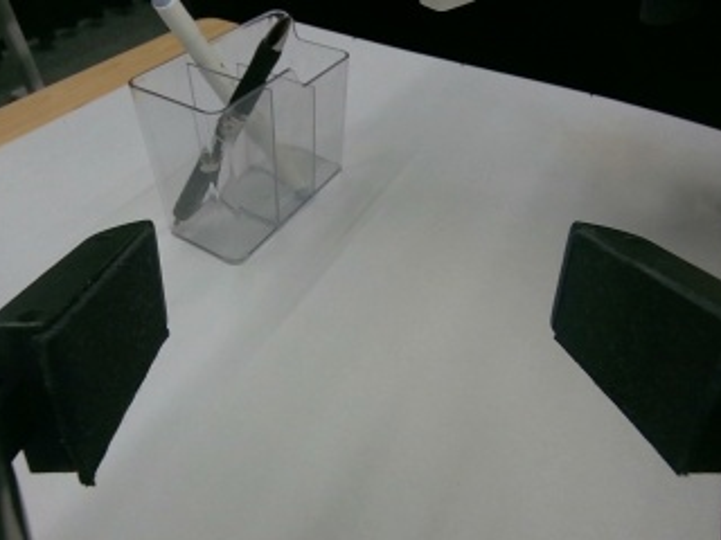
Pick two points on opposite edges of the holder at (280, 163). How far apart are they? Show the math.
Physical span ≈ 13.5 cm
Edge pixels: (156, 185), (346, 92)
Span in pixels = √((346 - 156)² + (185 - 92)²) = 212 px
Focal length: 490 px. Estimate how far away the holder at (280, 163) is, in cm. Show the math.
Distance from the camera = focal length × physical span / span in pixels = 490 × 13.5 / 212 = 31.2 cm
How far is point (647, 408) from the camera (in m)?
0.080
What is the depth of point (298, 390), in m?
0.240
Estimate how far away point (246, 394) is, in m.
0.239
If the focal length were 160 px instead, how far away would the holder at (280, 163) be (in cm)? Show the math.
Distance from the camera = focal length × physical span / span in pixels = 160 × 13.5 / 212 = 10.2 cm
